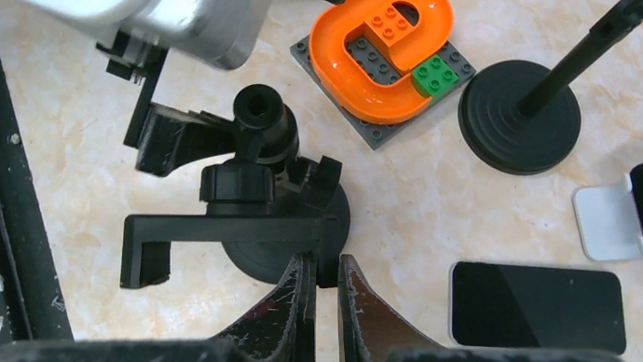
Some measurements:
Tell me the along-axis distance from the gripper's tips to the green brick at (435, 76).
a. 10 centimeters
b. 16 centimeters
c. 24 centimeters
c
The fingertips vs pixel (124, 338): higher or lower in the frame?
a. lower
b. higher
b
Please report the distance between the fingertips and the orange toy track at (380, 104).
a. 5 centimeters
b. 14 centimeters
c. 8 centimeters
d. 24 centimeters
d
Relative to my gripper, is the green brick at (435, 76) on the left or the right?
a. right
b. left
a
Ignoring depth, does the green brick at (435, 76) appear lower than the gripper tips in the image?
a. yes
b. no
b
